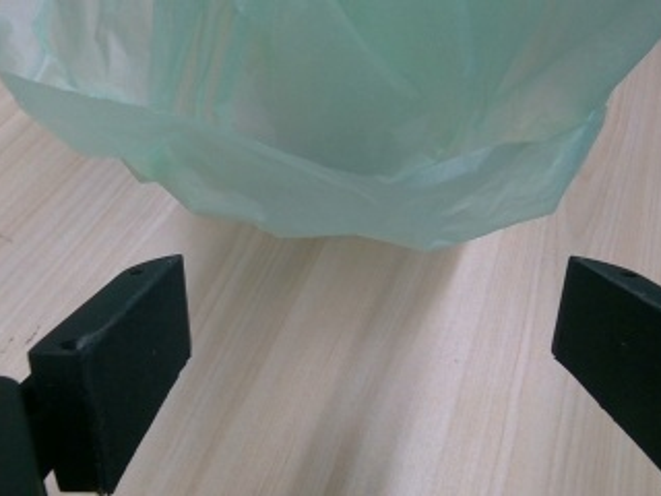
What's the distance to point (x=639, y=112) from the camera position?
Around 29.3 centimeters
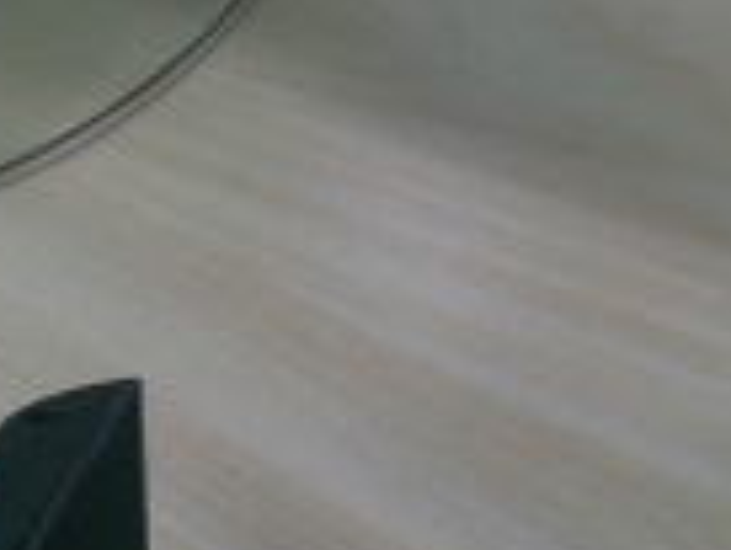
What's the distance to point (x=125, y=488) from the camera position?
Around 9.0 centimeters
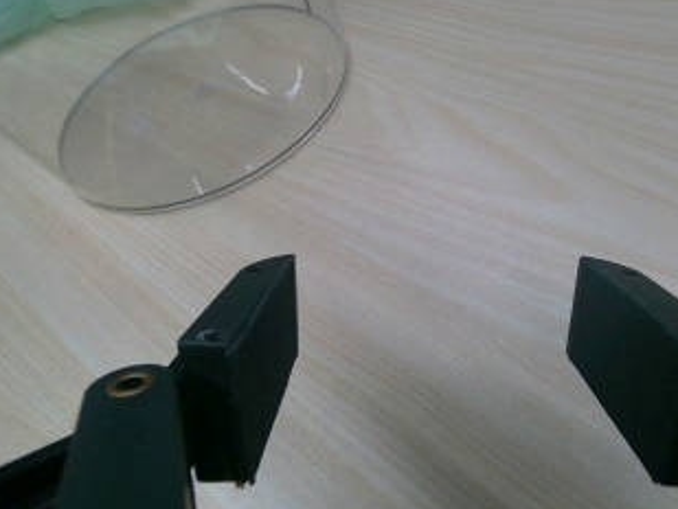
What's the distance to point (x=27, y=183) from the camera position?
Around 22.7 centimeters
